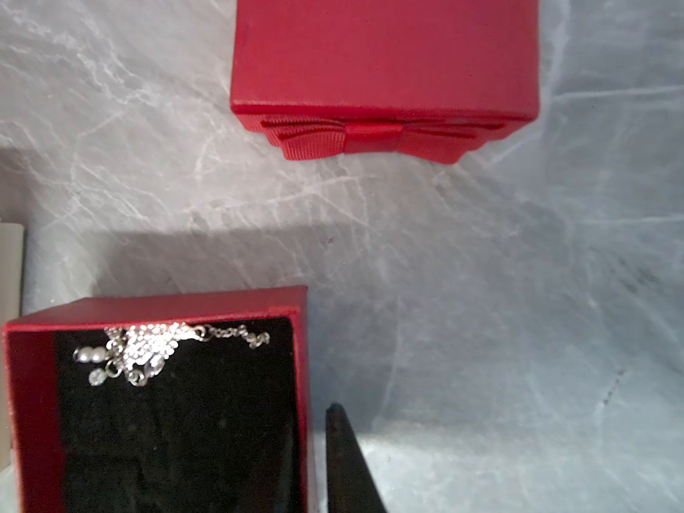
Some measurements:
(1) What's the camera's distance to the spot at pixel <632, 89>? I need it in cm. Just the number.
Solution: 11.3
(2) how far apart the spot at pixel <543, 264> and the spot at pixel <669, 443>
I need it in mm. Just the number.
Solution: 69
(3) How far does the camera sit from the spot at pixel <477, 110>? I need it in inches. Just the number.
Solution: 3.6
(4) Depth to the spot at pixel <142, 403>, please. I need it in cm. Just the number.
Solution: 9.4
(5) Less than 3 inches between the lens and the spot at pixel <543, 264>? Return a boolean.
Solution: False
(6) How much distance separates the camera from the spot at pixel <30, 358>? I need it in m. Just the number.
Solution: 0.084
